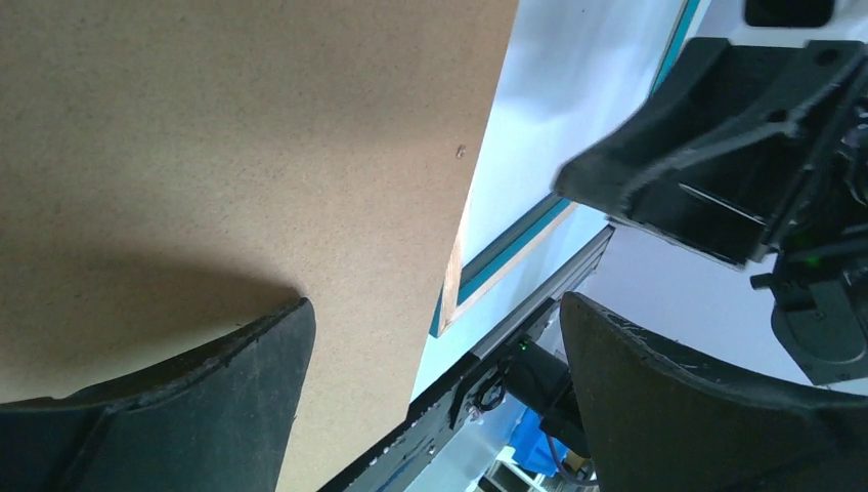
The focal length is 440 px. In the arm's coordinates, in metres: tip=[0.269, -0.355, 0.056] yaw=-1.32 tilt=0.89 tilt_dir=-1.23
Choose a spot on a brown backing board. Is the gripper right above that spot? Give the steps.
Brown backing board: pixel (233, 174)
Spot straight below the gripper: (368, 258)
Offset right in the picture ≈ -0.034 m
Offset up in the picture ≈ 0.056 m
Picture right, in the arm's axes = (cos(yaw), sin(yaw)) = (cos(-1.32), sin(-1.32)) = (0.248, -0.969)
Picture up, in the arm's axes = (-sin(yaw), cos(yaw)) = (0.969, 0.248)
Move = offset right × picture right + offset up × picture up = -0.034 × (0.248, -0.969) + 0.056 × (0.969, 0.248) = (0.046, 0.047) m
Target = tip + move = (0.269, -0.355) + (0.046, 0.047) = (0.315, -0.308) m
Length of the move = √(0.046² + 0.047²) = 0.066 m
Lined up (within 0.02 m)? 0.066 ≥ 0.02, so no
